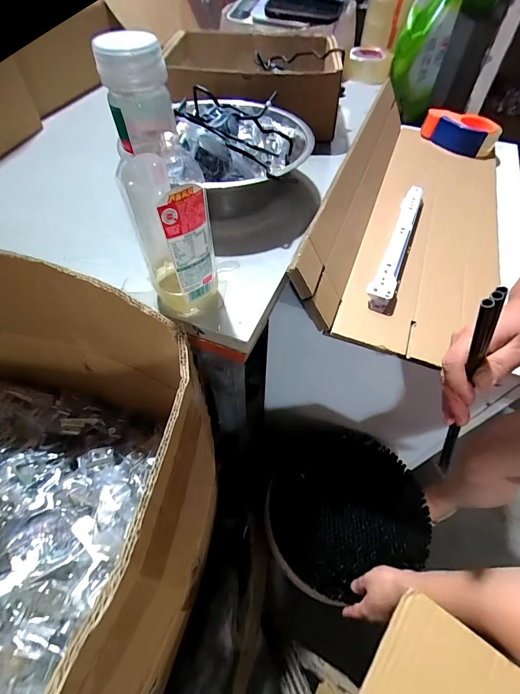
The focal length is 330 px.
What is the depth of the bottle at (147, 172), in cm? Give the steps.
Edges: (110, 31), (201, 310)
True size: about 24.8 cm
Apparent size = sqrt((201 - 110)^2 + (310 - 31)^2) = 293 px
Depth = focal length * true size / apparent size = 330 * 24.8 / 293 = 27.9 cm
